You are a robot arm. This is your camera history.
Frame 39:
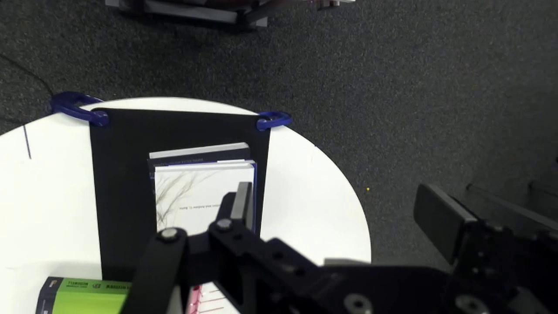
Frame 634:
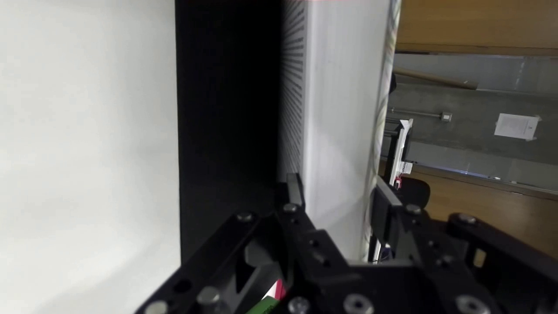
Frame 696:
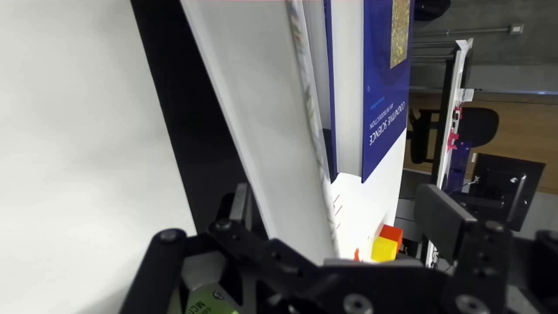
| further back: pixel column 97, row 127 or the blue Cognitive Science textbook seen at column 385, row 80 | the blue Cognitive Science textbook seen at column 385, row 80 |
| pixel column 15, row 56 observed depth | 14 cm |
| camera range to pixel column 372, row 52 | 28 cm |
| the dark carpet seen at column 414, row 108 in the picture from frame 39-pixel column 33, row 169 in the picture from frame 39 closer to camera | pixel column 33, row 169 in the picture from frame 39 |
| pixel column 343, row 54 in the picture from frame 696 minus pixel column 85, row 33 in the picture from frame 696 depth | 11 cm |
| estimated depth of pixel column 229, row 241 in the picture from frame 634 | 10 cm |
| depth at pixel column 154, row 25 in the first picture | 119 cm |
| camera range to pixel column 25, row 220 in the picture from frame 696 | 15 cm |
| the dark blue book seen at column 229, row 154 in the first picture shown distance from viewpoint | 64 cm |
